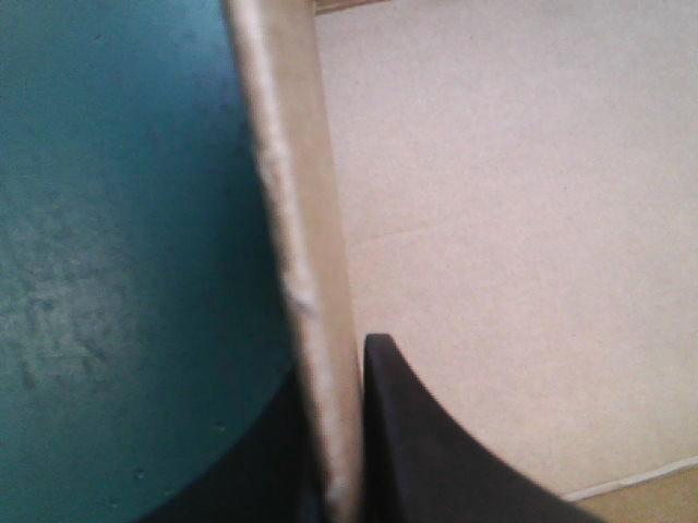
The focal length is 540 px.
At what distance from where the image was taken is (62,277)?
151 millimetres

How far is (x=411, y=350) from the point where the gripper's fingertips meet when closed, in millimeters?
35

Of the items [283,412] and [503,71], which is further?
[503,71]

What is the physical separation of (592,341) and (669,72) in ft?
0.249

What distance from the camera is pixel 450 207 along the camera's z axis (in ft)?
0.474

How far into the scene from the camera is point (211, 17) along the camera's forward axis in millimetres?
140

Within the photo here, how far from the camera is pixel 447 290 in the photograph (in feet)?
0.485

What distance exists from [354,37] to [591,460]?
0.138m

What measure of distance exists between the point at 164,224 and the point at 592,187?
118 mm

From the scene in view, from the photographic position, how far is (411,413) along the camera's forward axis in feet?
0.275

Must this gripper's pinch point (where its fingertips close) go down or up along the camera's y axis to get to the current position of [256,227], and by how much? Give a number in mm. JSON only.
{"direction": "up", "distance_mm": 34}

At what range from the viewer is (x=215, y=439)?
0.166 meters

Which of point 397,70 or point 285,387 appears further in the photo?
point 397,70

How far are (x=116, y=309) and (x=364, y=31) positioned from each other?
0.103 m

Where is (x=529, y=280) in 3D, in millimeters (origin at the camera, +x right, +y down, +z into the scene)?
(51, 13, 150)

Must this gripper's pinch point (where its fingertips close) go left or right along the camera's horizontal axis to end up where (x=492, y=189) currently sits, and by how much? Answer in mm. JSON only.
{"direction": "right", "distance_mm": 38}

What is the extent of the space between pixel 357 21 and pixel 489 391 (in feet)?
0.349

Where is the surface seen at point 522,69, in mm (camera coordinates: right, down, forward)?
(46, -43, 140)

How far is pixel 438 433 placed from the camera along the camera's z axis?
7.8cm

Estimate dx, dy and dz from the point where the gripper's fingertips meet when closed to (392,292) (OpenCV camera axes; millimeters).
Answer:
(11, -16, 27)

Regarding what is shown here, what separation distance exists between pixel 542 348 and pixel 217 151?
0.106m

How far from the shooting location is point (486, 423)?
0.509ft

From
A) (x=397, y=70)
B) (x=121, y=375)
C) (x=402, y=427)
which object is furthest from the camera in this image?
(x=121, y=375)

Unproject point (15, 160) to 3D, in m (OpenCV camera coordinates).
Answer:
(-0.087, -0.020, 0.144)

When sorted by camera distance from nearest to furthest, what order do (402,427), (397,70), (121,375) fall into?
(402,427), (397,70), (121,375)

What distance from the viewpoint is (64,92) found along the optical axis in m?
0.141

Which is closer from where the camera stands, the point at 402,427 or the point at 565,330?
the point at 402,427
